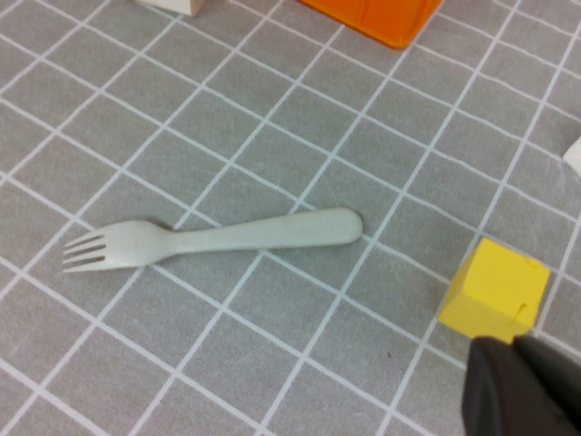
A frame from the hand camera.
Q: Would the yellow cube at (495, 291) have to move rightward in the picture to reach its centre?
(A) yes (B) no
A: B
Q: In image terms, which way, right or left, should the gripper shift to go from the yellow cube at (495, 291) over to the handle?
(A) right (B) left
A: B
